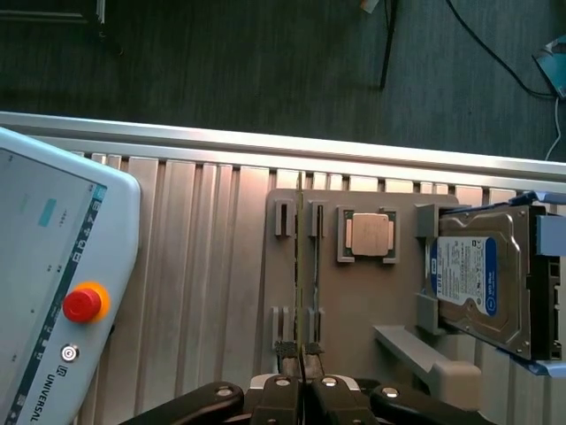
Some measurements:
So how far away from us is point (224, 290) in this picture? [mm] 368
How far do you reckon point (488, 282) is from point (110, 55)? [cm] 137.8
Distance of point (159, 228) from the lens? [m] 0.369
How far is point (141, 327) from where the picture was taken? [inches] 14.2
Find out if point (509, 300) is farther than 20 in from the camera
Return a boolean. false
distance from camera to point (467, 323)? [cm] 28.7
